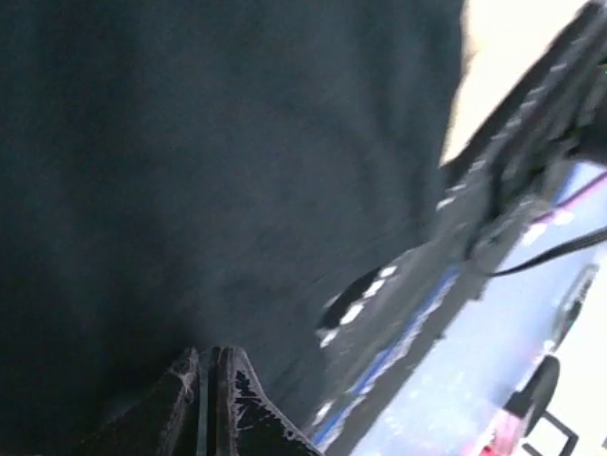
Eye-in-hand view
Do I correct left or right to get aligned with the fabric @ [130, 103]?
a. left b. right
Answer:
a.
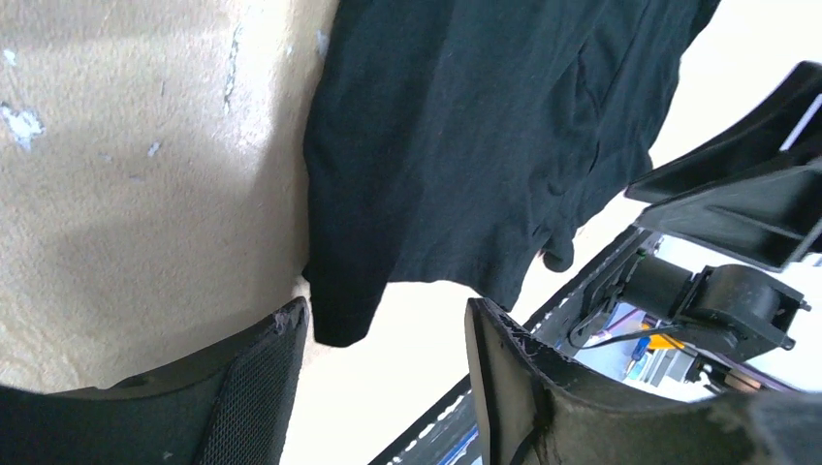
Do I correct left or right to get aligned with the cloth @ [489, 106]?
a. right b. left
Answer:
a.
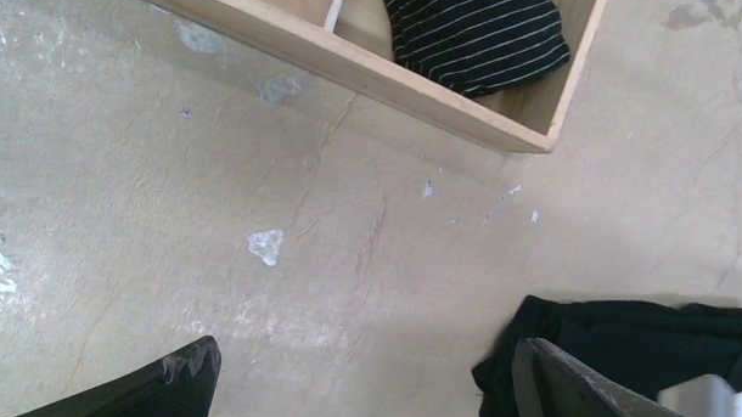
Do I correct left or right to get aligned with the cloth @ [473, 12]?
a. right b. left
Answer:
a.
